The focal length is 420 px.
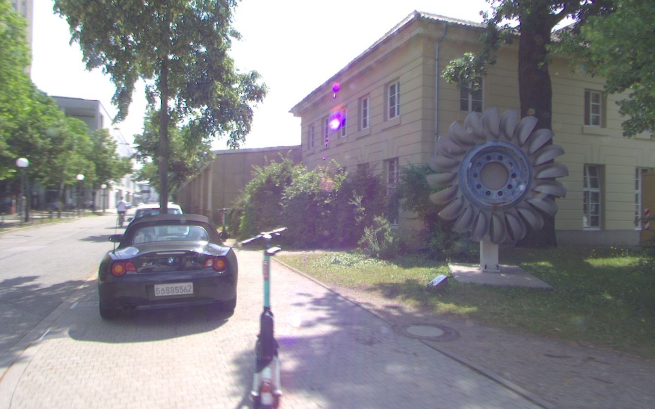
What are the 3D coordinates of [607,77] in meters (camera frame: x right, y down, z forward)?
(3.54, -1.55, 5.41)

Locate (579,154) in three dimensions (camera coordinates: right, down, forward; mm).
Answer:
(10776, -2049, 18335)

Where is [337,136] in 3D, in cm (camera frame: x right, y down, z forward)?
(54, -362, 2298)

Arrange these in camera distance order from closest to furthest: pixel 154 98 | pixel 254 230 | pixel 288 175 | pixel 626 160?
pixel 154 98 < pixel 254 230 < pixel 288 175 < pixel 626 160

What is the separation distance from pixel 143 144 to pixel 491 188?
18.0m

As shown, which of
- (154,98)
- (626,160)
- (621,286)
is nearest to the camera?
(621,286)

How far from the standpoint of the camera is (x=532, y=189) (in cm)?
789

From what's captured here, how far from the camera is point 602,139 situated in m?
18.8

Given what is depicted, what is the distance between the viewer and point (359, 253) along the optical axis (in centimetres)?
1222

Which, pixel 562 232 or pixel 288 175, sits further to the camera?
pixel 562 232

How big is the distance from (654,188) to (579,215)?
3.75 metres

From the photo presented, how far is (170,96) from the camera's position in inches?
345

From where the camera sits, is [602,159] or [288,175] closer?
[288,175]

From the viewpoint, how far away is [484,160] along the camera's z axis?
8.07m

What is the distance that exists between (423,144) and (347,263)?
7.08m

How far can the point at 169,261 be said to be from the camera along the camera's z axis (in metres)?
5.08

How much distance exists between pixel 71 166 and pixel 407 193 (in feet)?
121

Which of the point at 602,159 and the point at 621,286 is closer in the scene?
the point at 621,286

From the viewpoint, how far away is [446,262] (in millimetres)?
10648

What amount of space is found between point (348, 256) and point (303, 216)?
3.53 meters

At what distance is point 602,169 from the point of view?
1903 centimetres

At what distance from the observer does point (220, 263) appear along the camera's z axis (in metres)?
5.42

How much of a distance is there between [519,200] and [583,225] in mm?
12893
